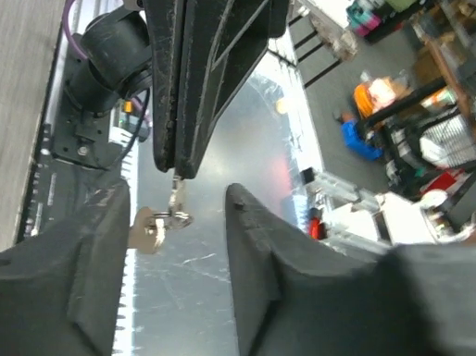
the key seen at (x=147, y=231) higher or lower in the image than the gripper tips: lower
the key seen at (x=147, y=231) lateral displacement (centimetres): 1.2 left
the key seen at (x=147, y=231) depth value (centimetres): 16.7
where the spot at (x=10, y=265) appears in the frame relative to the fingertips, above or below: below
